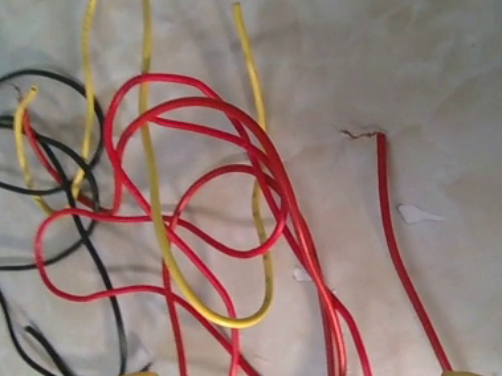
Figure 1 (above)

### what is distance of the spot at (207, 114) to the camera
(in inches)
8.9 inches

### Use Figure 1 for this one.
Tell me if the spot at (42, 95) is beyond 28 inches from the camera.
No

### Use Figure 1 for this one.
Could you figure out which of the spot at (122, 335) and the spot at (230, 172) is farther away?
The spot at (122, 335)

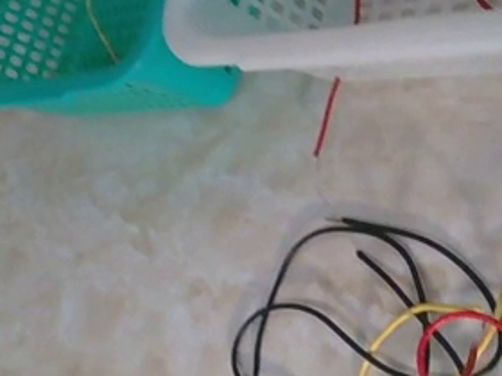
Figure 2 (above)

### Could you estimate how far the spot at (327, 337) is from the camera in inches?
14.6 inches

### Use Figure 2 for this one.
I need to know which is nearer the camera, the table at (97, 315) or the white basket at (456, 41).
The white basket

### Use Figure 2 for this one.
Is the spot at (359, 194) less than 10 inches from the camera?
No

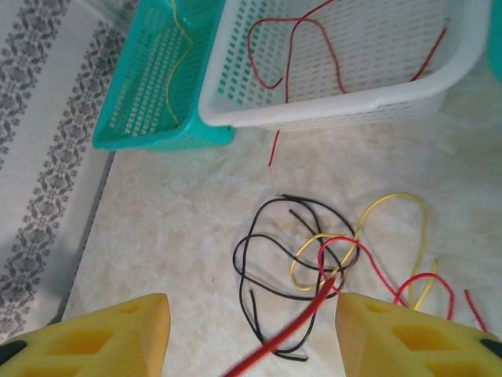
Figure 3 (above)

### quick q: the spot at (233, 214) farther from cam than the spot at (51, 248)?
No

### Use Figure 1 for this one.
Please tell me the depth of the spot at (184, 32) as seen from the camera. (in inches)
9.1 inches

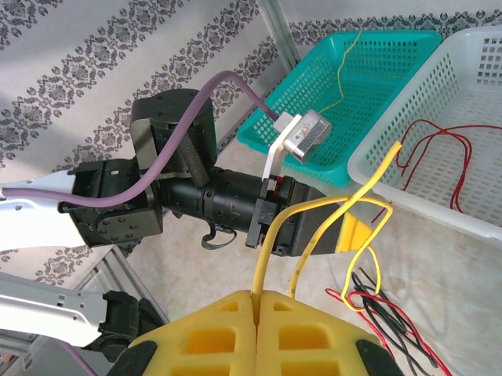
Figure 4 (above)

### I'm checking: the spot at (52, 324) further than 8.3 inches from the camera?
Yes

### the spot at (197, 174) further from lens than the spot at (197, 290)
No

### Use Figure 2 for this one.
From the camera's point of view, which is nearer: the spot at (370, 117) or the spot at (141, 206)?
The spot at (370, 117)

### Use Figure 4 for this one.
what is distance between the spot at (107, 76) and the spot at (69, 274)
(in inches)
18.7 inches

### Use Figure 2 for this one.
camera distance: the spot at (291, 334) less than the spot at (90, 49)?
Yes

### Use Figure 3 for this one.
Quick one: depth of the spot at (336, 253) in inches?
12.3 inches

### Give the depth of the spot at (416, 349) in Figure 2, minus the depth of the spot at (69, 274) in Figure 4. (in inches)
-16.0 inches

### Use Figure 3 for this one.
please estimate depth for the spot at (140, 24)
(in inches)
22.1 inches

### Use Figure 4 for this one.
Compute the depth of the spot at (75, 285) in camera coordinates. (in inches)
29.9 inches

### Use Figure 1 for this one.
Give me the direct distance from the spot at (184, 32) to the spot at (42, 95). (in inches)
4.0 inches

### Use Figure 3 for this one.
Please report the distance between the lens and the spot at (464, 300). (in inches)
9.4 inches

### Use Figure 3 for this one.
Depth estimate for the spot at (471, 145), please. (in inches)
10.5 inches

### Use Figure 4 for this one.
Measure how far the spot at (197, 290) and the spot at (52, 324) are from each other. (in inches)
9.6 inches

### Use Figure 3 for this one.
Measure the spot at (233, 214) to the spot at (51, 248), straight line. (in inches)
19.1 inches

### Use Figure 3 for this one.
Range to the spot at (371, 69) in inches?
13.4 inches

